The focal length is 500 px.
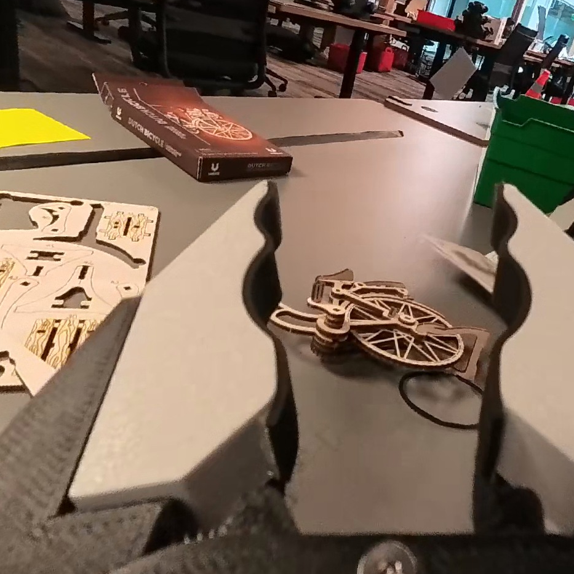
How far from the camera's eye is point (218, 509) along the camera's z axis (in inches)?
2.85

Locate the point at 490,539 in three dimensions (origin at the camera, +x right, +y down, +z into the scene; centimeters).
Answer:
(2.2, 2.7, 5.3)

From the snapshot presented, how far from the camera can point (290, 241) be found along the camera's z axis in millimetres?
354

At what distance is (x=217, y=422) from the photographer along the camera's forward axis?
7.5cm

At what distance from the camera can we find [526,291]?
0.088m

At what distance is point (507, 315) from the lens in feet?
0.332

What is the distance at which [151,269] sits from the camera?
0.301 meters

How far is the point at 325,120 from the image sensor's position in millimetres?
658

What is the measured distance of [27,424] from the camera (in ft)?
0.264

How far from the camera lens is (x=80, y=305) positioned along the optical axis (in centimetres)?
26.6
